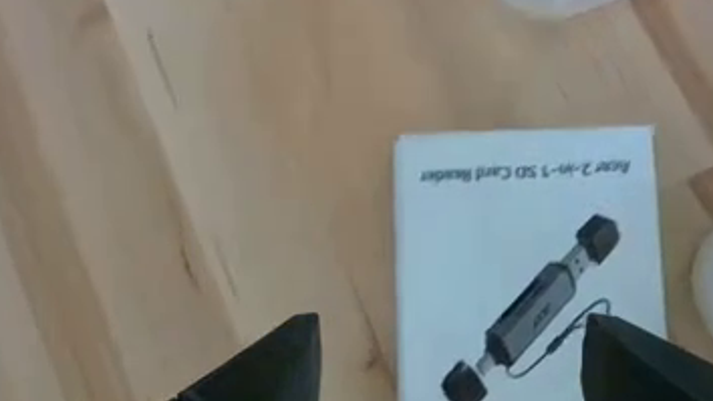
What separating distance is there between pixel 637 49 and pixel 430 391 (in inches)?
5.44

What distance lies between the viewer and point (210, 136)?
0.829 feet

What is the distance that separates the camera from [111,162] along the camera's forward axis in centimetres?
25.9

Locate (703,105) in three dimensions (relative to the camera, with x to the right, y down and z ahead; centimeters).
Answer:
(11.9, -3.2, 21.8)

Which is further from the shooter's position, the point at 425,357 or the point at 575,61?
the point at 575,61

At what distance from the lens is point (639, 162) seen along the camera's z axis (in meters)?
0.206

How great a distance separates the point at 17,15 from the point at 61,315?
125mm

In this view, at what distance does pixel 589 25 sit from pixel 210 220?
6.06 inches

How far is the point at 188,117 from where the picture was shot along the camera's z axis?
0.841ft

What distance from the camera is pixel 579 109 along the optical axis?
227mm

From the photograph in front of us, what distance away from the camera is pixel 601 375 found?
3.77 inches

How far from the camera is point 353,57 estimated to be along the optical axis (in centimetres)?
24.7

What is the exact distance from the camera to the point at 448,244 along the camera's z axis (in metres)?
0.213

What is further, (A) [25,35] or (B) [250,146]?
(A) [25,35]

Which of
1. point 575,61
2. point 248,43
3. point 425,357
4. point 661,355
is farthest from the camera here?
point 248,43

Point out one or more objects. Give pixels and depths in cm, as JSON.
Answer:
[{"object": "white card", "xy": [526, 339], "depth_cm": 20.1}]

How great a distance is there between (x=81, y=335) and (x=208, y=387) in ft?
0.633

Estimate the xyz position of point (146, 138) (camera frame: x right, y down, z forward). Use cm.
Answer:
(-8.0, -2.3, 25.8)
